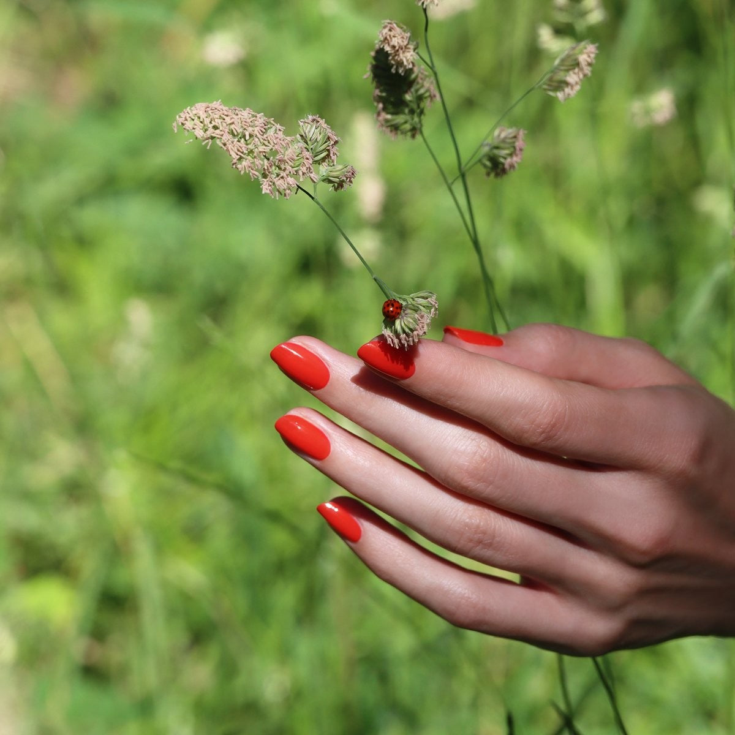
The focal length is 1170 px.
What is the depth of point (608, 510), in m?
0.36
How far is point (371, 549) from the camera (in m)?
0.39
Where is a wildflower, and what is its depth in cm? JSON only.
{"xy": [267, 147], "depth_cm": 29.1}
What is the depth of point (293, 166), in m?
0.29
